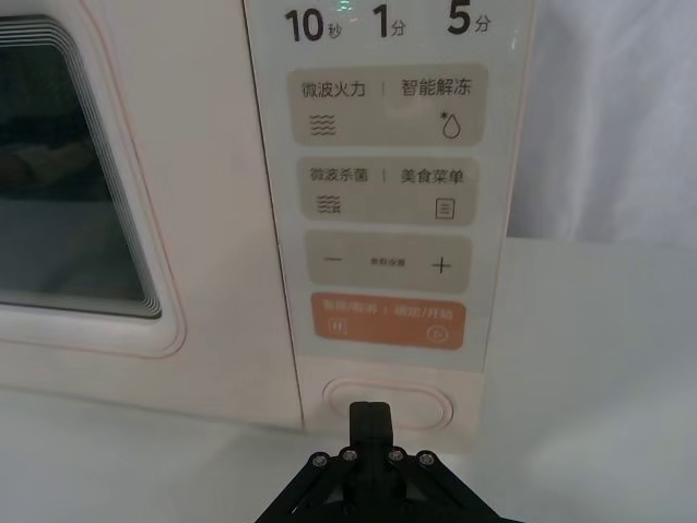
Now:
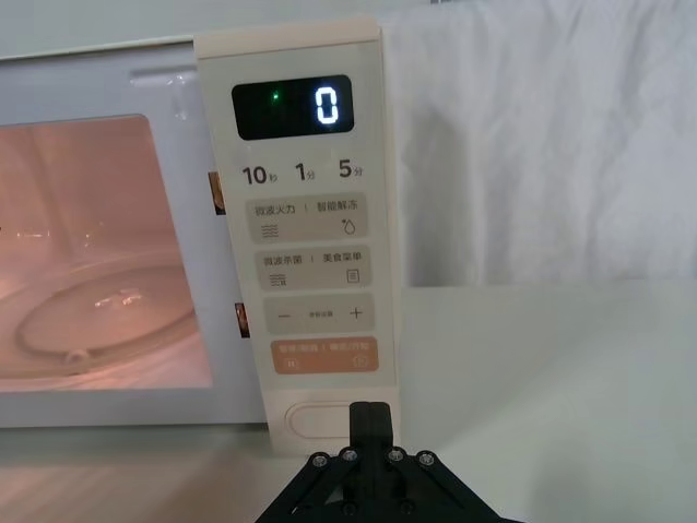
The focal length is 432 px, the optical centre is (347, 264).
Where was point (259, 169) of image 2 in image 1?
[312, 14]
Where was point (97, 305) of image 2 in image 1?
hidden
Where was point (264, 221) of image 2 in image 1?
[315, 107]
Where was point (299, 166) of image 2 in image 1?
[381, 10]
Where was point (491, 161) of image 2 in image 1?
[615, 82]
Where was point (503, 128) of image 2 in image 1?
[642, 36]
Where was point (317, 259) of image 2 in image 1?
[392, 176]
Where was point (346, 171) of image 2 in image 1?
[461, 23]
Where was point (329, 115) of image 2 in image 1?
out of view
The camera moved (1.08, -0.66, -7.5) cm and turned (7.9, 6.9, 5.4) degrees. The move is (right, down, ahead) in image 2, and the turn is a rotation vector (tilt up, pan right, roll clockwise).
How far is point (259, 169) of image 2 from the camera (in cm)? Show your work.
Match in image 1: (312, 14)
Lens distortion: small
With the camera's turn undone = (312, 14) rotated by (-7.9, -6.9, -5.4) degrees = (243, 91)
Parallax in y = 91 − 169 = -78 px
Pixels from centre = 91 − 264 = -173 px
Depth = (focal length × move down − pixels from centre × move ahead) / parallax = (432 × (-0.66) − (-173) × (-7.5)) / (-78) = (-285.12 − 1297.5) / (-78) = -1582.62 / (-78) = 20.3 cm
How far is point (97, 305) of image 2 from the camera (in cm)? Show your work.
Match in image 1: hidden, so can't triangulate
Depth by eye ≈ 40.8 cm
